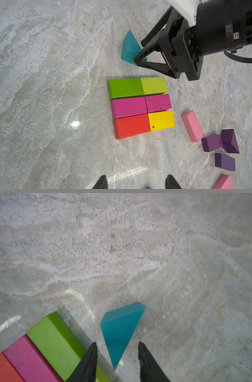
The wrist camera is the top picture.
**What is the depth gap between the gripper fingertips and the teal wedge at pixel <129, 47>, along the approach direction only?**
Something like 187 mm.

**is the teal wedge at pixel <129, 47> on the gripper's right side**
No.

